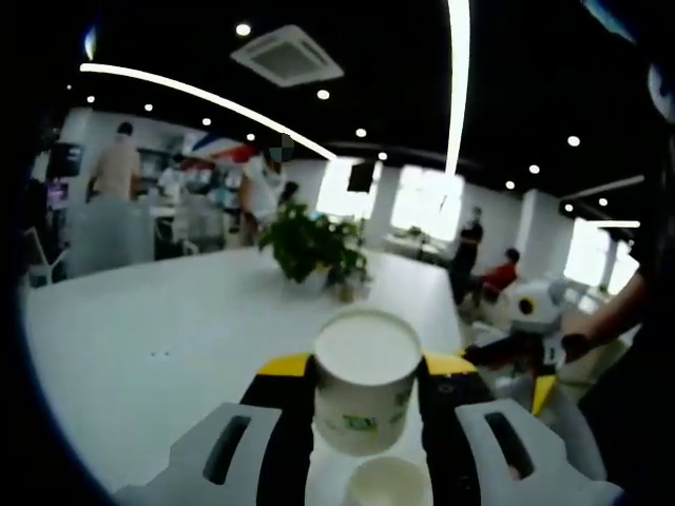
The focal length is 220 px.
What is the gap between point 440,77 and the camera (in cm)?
193.9

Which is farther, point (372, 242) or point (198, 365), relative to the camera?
point (372, 242)

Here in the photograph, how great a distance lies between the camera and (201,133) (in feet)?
11.576

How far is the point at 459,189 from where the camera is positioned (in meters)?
4.706

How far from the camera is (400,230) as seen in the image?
5.031 metres

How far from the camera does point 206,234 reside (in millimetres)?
2026

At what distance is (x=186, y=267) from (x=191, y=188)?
4416 millimetres

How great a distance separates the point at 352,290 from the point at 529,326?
624 mm

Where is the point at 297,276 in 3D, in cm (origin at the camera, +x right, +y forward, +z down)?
(-20.8, 72.7, 5.7)

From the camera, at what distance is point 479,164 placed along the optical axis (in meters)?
4.177

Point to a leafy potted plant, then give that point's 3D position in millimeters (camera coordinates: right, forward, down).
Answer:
(313, 245), at (-142, 671, -44)

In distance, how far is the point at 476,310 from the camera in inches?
122.98

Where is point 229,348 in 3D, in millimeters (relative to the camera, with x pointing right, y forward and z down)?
(-282, 396, 191)

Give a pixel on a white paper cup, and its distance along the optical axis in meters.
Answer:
(365,392), 0.081 meters

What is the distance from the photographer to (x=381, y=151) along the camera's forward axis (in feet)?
15.876

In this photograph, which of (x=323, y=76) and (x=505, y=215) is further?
(x=505, y=215)

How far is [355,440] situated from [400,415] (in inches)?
1.11

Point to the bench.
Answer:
[158,327]

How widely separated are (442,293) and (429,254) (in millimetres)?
2108

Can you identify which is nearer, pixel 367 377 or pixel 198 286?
pixel 367 377
